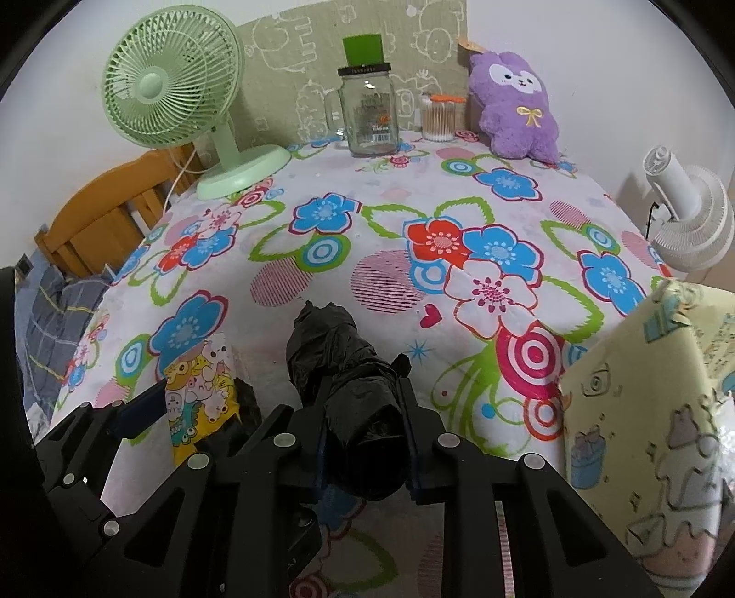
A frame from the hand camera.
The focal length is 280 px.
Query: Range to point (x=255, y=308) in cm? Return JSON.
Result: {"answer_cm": 20.6}
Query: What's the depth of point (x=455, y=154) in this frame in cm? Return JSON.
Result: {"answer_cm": 34.0}
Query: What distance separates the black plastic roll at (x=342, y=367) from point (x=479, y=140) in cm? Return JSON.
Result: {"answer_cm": 45.7}
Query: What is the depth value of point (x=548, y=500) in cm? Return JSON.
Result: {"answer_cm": 5.0}
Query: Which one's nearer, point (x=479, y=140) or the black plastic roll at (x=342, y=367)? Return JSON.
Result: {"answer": "black plastic roll at (x=342, y=367)"}
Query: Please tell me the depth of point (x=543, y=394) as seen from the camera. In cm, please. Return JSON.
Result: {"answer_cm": 13.5}
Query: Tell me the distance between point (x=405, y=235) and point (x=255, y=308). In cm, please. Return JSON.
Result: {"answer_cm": 13.7}
